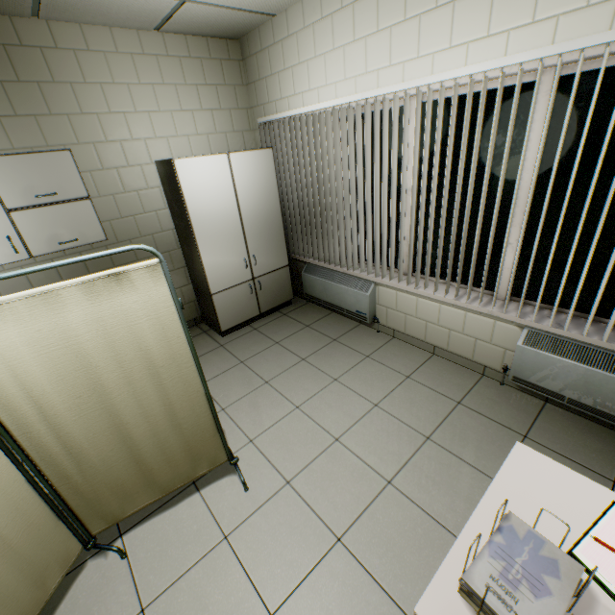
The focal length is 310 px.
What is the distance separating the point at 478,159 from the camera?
2.45m

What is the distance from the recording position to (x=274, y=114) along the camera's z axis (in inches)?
141

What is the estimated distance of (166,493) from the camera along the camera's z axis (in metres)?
2.04

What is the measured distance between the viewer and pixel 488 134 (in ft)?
7.66

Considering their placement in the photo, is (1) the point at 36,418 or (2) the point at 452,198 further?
(2) the point at 452,198

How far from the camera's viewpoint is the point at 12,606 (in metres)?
1.44

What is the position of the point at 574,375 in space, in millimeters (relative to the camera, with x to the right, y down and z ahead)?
(1948, 495, 2246)

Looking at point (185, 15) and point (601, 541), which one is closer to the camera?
point (601, 541)

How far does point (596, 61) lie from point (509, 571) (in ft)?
8.61

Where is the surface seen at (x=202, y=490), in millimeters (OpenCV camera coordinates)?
(-758, 1319, 2215)

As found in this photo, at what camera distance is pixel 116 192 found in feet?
11.0

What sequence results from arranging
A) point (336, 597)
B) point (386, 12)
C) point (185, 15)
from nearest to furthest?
point (336, 597) < point (386, 12) < point (185, 15)

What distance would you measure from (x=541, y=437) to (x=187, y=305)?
4.06 meters

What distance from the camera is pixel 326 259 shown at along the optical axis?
3.91 m

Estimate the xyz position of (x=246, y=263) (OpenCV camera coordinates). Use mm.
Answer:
(-764, -548, 3852)

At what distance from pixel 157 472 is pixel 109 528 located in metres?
0.59

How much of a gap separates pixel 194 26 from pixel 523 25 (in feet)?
9.89

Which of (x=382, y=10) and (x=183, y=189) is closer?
(x=382, y=10)

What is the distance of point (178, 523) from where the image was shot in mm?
2033

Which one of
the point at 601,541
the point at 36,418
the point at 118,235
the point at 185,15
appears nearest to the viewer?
the point at 601,541

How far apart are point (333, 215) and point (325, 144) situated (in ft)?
2.41

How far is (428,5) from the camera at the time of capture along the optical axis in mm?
2168

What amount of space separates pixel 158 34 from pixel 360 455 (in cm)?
449
